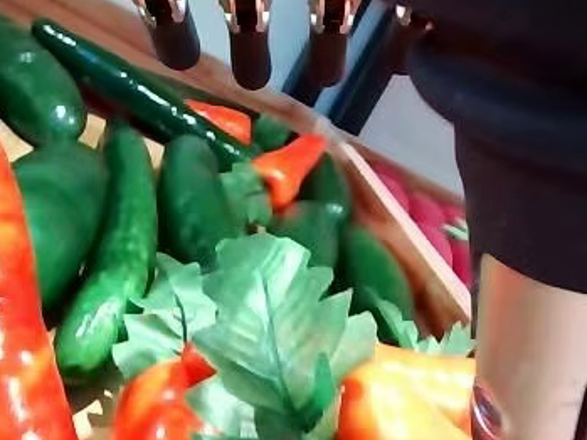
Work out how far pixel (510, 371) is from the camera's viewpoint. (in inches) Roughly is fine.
3 inches
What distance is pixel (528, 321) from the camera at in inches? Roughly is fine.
3 inches
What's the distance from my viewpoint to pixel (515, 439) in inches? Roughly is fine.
3 inches
